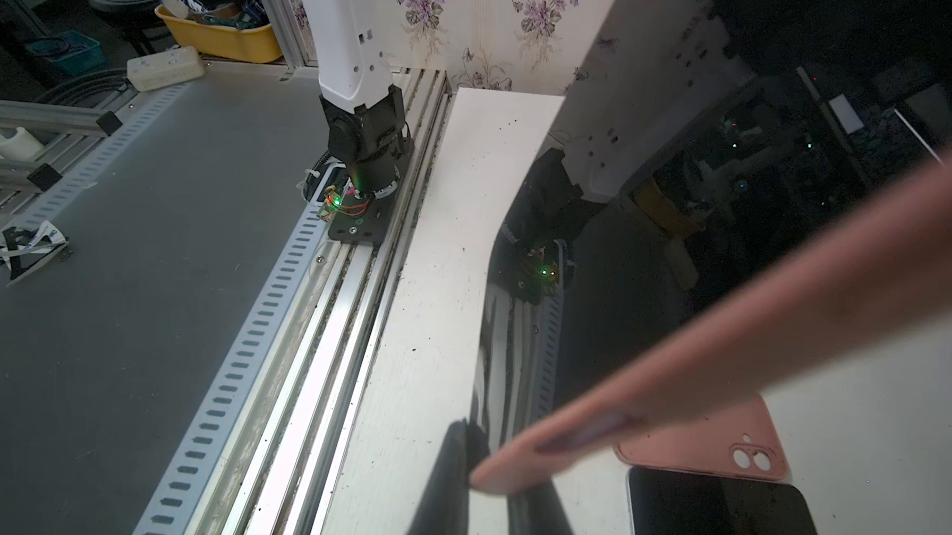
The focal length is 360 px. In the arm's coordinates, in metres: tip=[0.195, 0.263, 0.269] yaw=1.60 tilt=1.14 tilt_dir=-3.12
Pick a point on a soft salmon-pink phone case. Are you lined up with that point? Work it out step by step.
Soft salmon-pink phone case: at (700, 446)
Spot straight below the gripper: (475, 514)
Gap right in the image ≈ 0.206 m
Gap up in the image ≈ 0.046 m
Image right, in the arm's axes = (cos(yaw), sin(yaw)) = (cos(1.60), sin(1.60)) = (-0.029, 1.000)
Image up, in the arm's axes = (-sin(yaw), cos(yaw)) = (-1.000, -0.029)
Move = gap right × image right + gap up × image up = 0.206 × (-0.029, 1.000) + 0.046 × (-1.000, -0.029) = (-0.052, 0.205) m
Goal = tip + move = (0.195, 0.263) + (-0.052, 0.205) = (0.143, 0.468) m
Distance to move = √((-0.052)² + 0.205²) = 0.211 m
Lined up (within 0.02 m)? 0.211 ≥ 0.02, so no
